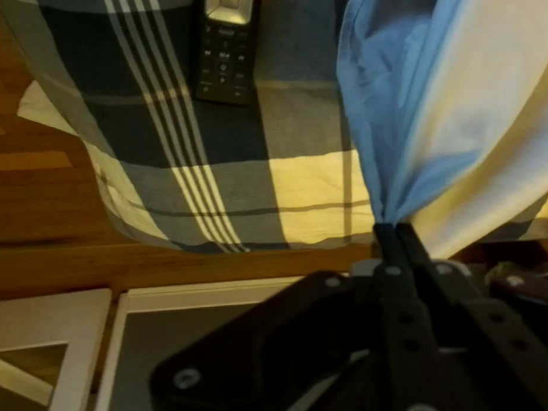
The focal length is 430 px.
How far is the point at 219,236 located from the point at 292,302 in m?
0.439

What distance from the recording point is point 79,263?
1653 mm

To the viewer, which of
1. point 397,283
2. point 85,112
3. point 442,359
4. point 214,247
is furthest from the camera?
point 214,247

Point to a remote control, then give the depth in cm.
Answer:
[226, 62], 35.5 cm

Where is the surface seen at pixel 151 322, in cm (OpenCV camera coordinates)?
(-47.3, 45.7, 173.4)

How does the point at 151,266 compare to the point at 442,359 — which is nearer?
the point at 442,359

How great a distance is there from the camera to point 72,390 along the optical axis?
5.148 feet

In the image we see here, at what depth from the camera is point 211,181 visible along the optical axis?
0.469m

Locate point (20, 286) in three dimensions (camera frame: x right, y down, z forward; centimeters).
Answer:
(-96.1, 31.1, 173.9)

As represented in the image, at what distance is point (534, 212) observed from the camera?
50.4 centimetres

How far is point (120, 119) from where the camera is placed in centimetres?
41.0

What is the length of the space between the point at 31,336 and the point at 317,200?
1611 millimetres

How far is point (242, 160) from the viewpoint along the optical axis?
44.7cm

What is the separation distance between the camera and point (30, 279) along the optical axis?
1710 mm

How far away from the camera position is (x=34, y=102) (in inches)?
44.56

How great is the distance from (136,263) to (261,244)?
4.065 feet

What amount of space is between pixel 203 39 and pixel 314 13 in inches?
3.45

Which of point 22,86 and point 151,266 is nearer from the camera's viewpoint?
point 22,86
